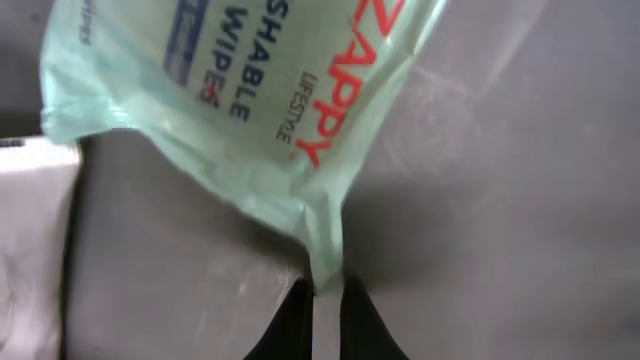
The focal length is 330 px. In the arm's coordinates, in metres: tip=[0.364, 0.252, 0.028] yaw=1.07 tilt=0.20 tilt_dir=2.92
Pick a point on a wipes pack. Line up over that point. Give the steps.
Wipes pack: pixel (249, 110)
Spot straight below the gripper: (318, 289)
Offset right in the picture ≈ -0.017 m
Offset up in the picture ≈ 0.054 m
Picture right, in the arm's axes = (cos(yaw), sin(yaw)) = (cos(1.07), sin(1.07)) = (0.480, 0.877)
Picture up, in the arm's axes = (-sin(yaw), cos(yaw)) = (-0.877, 0.480)
Move = offset right × picture right + offset up × picture up = -0.017 × (0.480, 0.877) + 0.054 × (-0.877, 0.480) = (-0.056, 0.011) m
Target = tip + move = (0.364, 0.252) + (-0.056, 0.011) = (0.308, 0.263) m
Length of the move = √((-0.056)² + 0.011²) = 0.057 m
Lined up already (within 0.02 m)? 0.057 ≥ 0.02, so no
